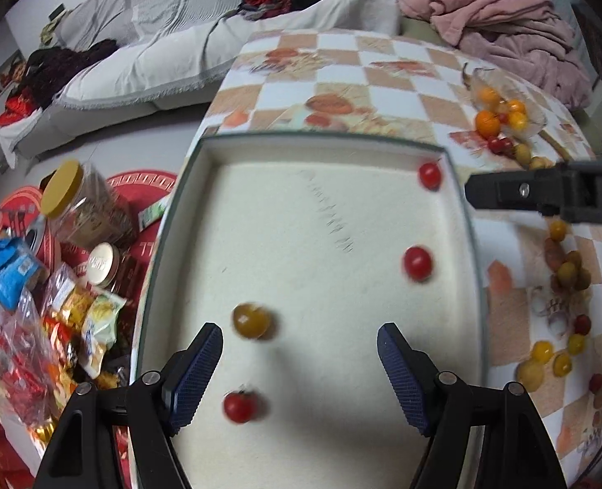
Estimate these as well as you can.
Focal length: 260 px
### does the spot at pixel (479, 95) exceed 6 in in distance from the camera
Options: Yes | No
Yes

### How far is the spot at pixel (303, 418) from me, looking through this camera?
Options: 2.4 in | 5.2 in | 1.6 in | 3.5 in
5.2 in

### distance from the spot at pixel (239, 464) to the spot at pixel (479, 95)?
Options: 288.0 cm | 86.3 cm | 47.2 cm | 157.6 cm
47.2 cm

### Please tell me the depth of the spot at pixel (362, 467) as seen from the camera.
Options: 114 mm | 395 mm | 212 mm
114 mm

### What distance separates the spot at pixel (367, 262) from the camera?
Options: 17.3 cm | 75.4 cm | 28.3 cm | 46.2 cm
17.3 cm

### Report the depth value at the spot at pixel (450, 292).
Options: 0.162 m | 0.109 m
0.162 m

